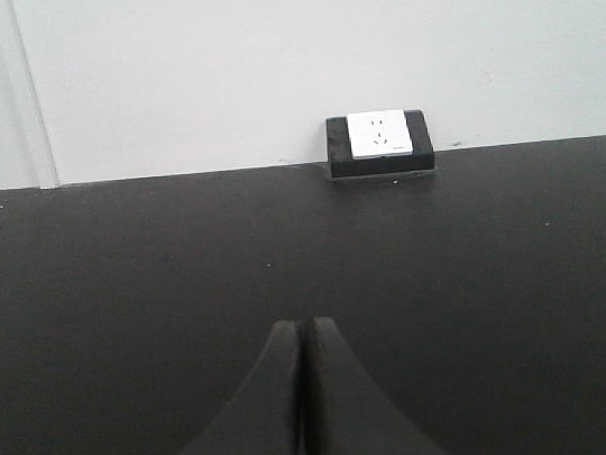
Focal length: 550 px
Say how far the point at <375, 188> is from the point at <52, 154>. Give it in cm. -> Best guess: 49.4 cm.
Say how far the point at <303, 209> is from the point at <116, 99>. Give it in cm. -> Best guess: 35.3 cm.
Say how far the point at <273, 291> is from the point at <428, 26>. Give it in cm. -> Best guess: 49.8 cm.
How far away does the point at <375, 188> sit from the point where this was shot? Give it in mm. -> That's 726 mm.
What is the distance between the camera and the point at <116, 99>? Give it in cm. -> Roughly 81.6 cm from the viewpoint.
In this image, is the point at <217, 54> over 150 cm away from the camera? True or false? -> False.
